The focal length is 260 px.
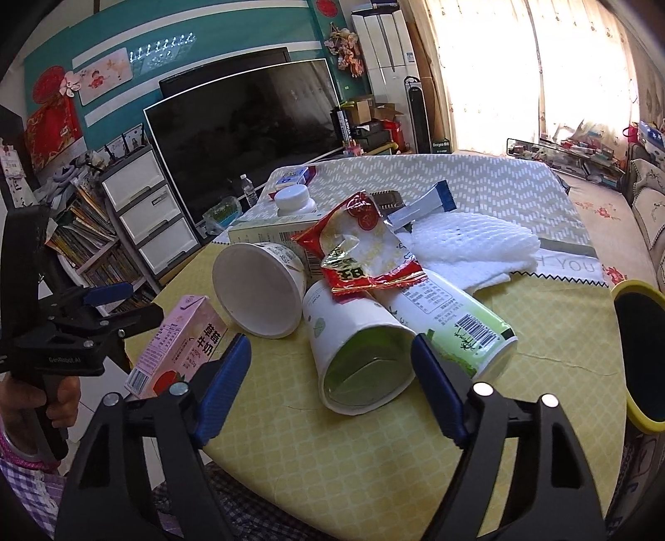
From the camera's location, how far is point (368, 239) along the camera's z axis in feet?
0.688

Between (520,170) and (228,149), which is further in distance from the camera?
(228,149)

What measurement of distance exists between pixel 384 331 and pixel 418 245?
13.0 cm

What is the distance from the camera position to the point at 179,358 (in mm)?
199

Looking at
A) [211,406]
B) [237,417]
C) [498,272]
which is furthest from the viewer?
[498,272]

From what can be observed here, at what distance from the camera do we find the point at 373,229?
0.211 metres

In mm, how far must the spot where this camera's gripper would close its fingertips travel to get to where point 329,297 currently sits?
47

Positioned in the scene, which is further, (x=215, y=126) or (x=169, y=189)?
(x=215, y=126)

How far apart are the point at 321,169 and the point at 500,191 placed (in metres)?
0.376

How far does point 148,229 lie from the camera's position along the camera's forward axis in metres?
1.069

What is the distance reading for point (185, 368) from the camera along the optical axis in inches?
8.05

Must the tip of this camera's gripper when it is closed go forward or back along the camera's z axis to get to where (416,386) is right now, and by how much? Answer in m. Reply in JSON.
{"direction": "forward", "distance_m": 0.033}

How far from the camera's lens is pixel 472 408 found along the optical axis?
0.063 metres

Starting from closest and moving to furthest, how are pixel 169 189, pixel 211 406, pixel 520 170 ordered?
pixel 211 406 < pixel 520 170 < pixel 169 189

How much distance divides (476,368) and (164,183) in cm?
141.8

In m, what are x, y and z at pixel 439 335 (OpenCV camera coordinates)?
(0.064, 0.036, 0.137)

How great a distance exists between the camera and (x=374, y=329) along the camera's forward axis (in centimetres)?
14.9

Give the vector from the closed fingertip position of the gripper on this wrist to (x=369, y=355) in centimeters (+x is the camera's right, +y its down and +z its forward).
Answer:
(2.3, 1.6, 2.5)

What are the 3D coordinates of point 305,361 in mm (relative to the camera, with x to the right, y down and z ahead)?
(-21, 74, 204)

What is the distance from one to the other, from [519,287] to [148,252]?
146.9 centimetres

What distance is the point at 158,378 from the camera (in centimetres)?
17.3

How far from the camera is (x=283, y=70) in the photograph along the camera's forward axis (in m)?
1.418

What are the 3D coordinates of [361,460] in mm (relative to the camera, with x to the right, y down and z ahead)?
(20, 121, 132)

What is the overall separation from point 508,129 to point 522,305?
9.558 feet

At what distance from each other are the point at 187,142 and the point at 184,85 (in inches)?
17.00

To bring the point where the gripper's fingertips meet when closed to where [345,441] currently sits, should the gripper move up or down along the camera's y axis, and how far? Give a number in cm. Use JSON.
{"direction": "down", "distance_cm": 7.7}
